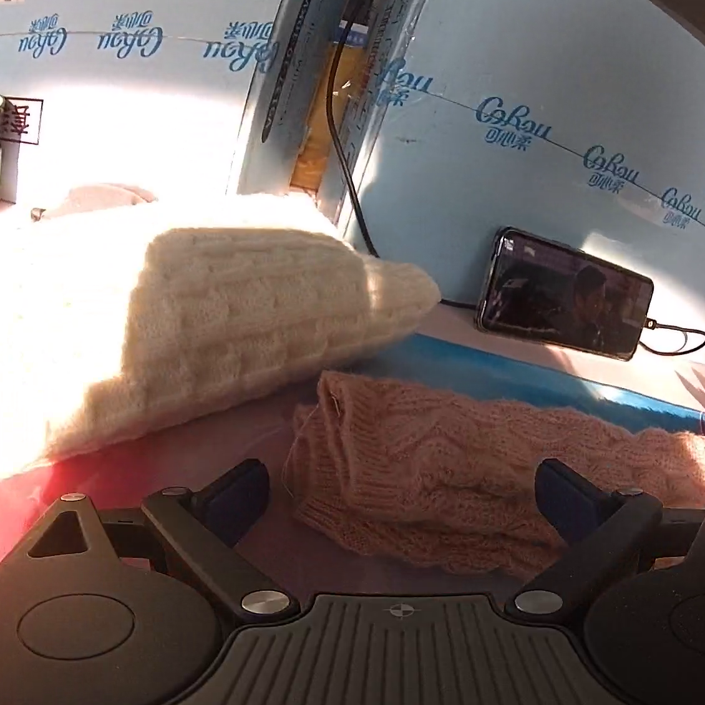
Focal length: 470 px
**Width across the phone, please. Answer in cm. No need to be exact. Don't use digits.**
Seven centimetres

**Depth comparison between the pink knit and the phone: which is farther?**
The phone

